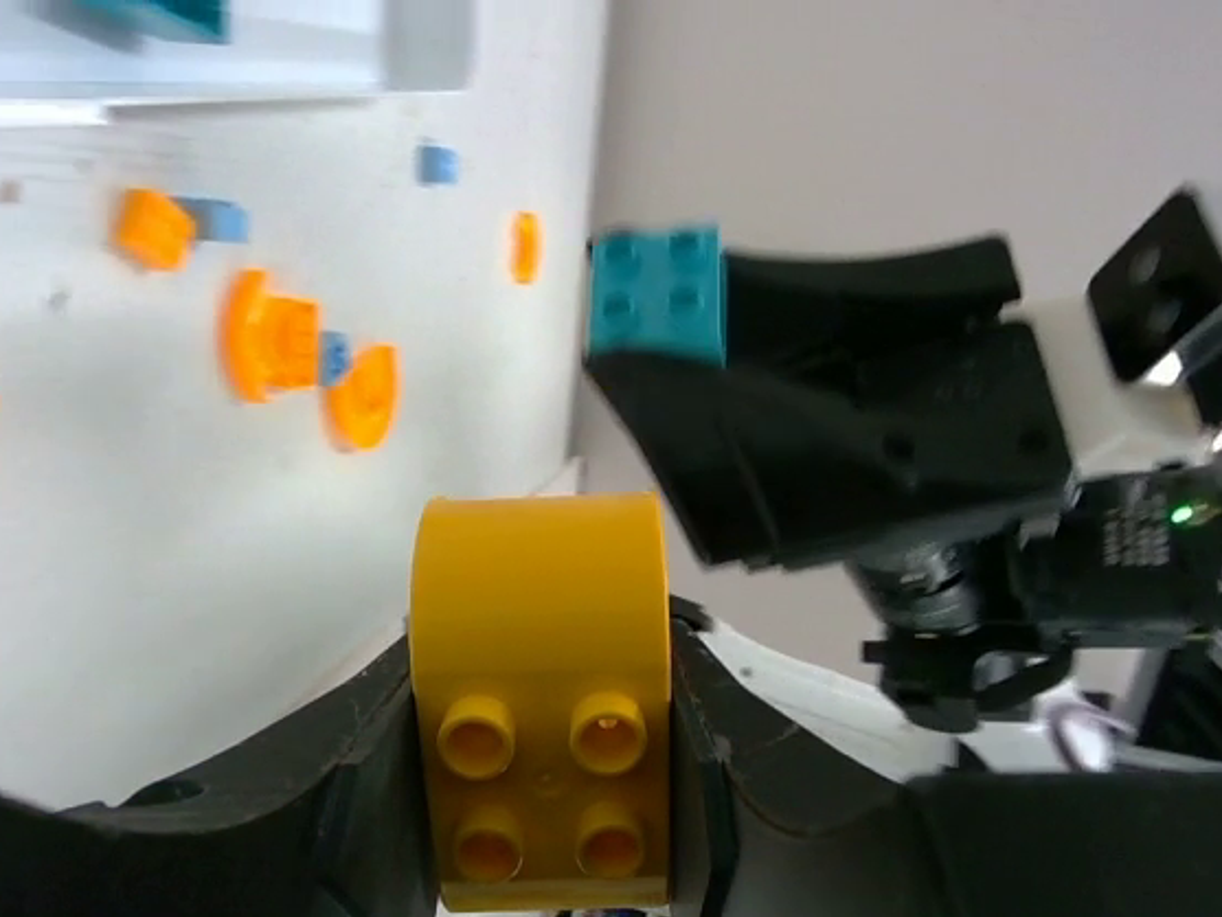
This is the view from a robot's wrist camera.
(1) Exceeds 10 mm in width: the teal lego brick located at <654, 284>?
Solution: Yes
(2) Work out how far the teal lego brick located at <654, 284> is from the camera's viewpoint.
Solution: Looks like 21.5 cm.
